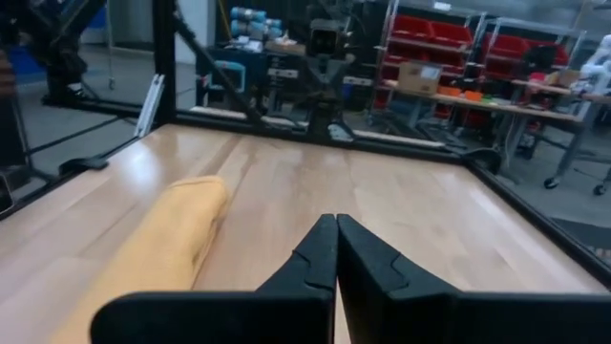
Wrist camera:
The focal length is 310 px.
Looking at this photo, what's the depth of the point at (553, 98)?
A: 6.412 m B: 3.331 m

B

Looking at this photo, what's the depth of the point at (303, 226)?
A: 0.638 m B: 0.995 m C: 1.552 m D: 0.409 m

D

Looking at this photo, what's the depth of the point at (206, 207)?
A: 0.331 m B: 0.555 m

A

